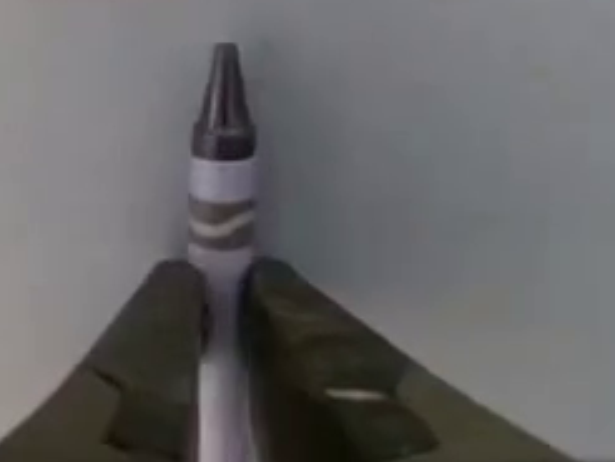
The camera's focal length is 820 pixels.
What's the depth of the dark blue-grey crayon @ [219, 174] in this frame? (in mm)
99mm
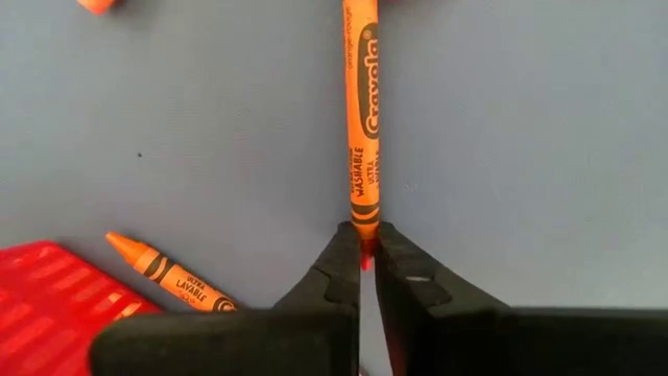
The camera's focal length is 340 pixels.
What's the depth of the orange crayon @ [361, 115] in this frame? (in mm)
85mm
